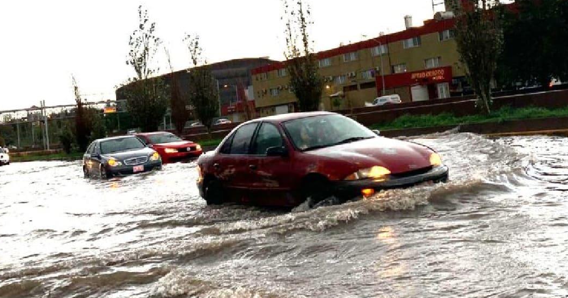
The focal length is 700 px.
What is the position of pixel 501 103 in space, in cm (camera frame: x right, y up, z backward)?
(750, 157, -2417)

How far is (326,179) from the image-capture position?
7.83 meters

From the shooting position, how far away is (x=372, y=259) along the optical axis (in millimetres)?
5540

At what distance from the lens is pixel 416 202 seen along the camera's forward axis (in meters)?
7.50

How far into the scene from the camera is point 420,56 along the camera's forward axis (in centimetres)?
6943

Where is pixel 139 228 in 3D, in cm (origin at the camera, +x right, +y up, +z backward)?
(-194, -107, -947)

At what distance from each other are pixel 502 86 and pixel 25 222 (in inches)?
1243

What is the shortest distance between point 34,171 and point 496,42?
2079 cm

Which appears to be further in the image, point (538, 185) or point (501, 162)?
point (501, 162)

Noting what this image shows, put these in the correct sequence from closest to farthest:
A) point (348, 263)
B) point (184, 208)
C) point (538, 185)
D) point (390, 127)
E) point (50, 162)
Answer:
1. point (348, 263)
2. point (538, 185)
3. point (184, 208)
4. point (390, 127)
5. point (50, 162)

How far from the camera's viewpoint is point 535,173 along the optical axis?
32.1 ft

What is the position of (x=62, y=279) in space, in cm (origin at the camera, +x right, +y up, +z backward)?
(-200, -118, -639)

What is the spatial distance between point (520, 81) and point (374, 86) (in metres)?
39.8

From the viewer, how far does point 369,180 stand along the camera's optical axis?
7586 millimetres

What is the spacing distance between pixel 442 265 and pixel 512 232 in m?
1.12

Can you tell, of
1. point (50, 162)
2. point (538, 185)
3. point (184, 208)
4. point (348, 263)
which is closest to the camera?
point (348, 263)

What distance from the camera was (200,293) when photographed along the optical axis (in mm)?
5146

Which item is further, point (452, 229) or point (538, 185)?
point (538, 185)

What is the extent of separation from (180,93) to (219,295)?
3775 cm

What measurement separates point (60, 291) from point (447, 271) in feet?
10.7

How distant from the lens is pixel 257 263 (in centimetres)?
602

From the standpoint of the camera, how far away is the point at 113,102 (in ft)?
213

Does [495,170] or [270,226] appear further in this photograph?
[495,170]
